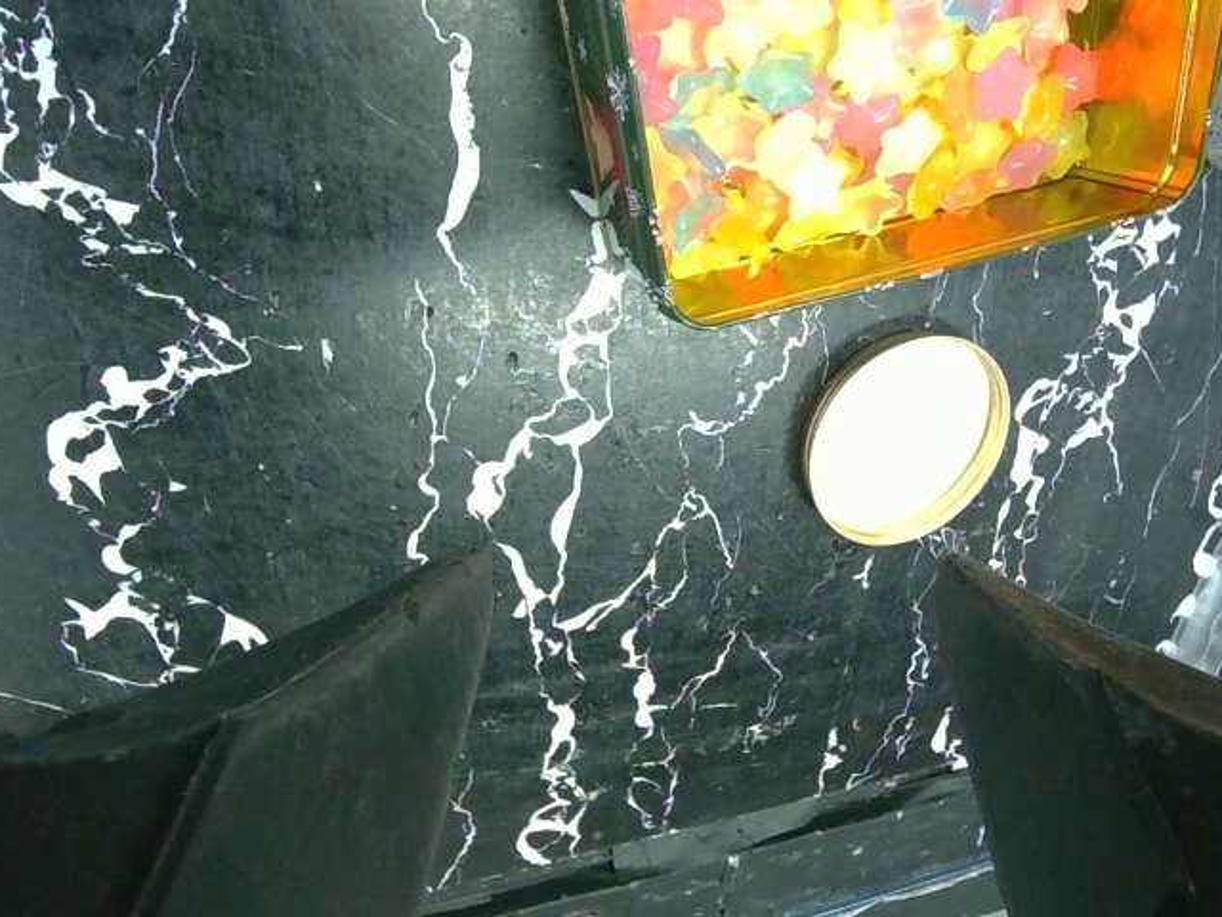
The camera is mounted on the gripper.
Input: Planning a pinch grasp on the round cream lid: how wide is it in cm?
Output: 8.6
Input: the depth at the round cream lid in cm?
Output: 31.2
